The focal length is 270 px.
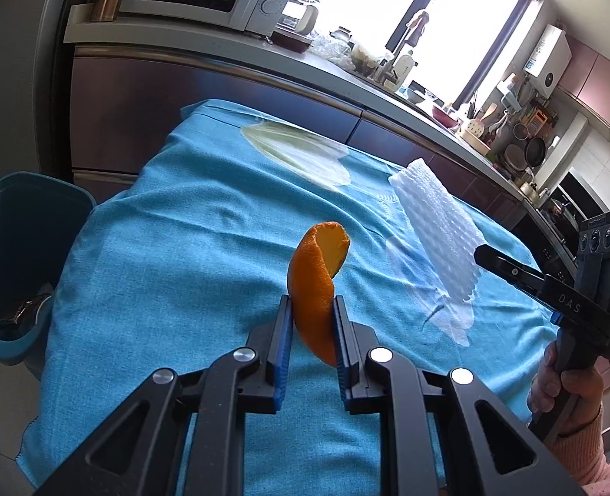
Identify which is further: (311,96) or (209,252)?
(311,96)

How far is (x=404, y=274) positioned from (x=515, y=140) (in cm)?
215.0

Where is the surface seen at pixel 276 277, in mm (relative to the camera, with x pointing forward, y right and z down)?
(182, -19, 20)

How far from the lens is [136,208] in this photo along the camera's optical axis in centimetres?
16.5

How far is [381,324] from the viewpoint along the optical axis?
0.666 feet

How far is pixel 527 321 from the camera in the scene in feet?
1.095

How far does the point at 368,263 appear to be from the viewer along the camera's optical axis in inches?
9.75

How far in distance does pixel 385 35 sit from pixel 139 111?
1.203 metres

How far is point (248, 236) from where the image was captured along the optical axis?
20.1 centimetres

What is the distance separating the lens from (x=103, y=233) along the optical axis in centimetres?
14.5

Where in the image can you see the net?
(433, 234)

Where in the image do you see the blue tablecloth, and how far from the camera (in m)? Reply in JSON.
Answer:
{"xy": [168, 261], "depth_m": 0.155}

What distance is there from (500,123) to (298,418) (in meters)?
2.020

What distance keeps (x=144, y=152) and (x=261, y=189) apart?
481 millimetres

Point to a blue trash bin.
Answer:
(16, 261)

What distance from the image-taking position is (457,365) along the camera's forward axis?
0.674 feet

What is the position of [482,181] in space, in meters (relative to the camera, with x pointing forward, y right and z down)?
(0.997, 0.810, -0.294)

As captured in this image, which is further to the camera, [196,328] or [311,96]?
[311,96]

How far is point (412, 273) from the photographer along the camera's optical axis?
27.0cm

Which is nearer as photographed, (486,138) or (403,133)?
(403,133)
